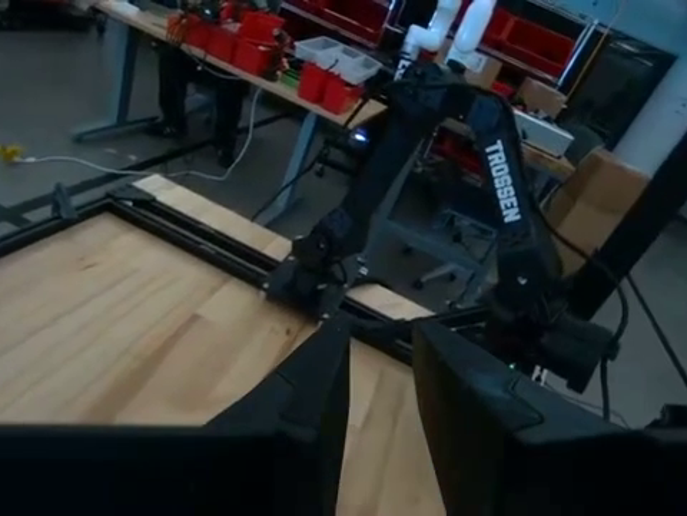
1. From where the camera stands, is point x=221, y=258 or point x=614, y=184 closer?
Point x=221, y=258
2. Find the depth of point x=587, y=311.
636 mm
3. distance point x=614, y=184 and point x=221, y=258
3247 mm
